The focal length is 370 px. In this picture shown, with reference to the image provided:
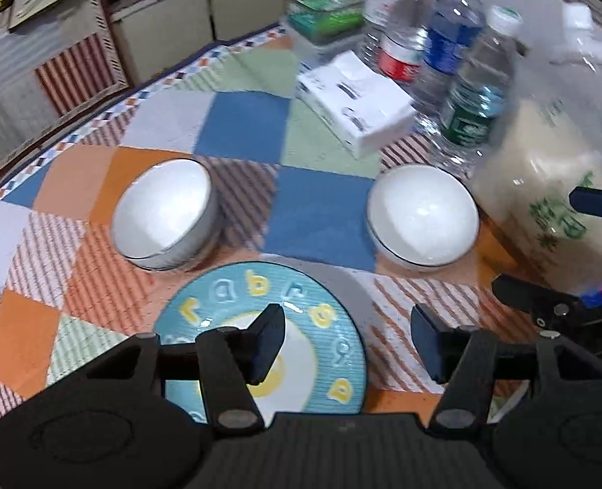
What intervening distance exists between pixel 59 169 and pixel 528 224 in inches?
24.09

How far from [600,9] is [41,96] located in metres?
1.538

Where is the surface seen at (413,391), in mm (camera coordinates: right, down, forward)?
(107, 146, 333)

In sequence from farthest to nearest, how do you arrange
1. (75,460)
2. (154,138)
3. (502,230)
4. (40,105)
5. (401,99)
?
(40,105), (154,138), (401,99), (502,230), (75,460)

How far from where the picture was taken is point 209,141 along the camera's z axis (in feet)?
1.544

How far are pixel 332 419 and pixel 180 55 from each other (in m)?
1.416

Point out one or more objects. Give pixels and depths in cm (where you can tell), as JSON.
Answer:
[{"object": "large clear jug", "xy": [588, 157]}, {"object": "single white bowl", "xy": [421, 217], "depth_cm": 39.2}, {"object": "green container", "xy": [327, 16], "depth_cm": 43.9}, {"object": "blue plate", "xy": [300, 316], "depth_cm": 34.5}, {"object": "white tissue box", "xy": [354, 103], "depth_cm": 42.2}]

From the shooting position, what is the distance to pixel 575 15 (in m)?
0.199

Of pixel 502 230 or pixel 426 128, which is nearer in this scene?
pixel 502 230

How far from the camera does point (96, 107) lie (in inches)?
44.56

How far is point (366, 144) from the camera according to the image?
1.406 ft

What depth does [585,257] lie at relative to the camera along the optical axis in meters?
0.279

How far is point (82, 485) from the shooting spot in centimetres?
4.2

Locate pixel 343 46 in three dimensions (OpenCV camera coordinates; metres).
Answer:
(0.056, -0.284, 0.480)

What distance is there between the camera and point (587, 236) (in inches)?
10.47

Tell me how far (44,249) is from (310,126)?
0.397 meters

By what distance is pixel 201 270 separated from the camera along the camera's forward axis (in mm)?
392

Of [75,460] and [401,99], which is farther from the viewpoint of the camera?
[401,99]
